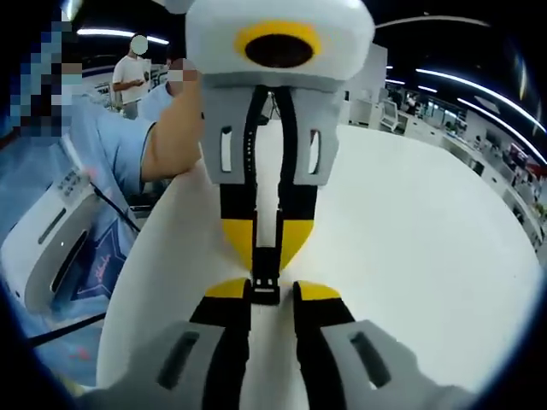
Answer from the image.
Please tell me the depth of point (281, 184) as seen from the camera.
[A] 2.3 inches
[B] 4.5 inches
B
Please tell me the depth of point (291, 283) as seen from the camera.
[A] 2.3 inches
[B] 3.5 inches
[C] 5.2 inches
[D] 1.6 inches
C
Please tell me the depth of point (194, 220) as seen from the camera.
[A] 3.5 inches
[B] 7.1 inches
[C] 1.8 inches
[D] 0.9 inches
B
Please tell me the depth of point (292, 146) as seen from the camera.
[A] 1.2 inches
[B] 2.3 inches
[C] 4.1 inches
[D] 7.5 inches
C
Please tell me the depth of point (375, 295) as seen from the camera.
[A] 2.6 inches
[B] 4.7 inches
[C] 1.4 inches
B
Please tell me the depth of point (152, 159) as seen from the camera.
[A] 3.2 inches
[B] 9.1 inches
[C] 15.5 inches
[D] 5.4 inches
B
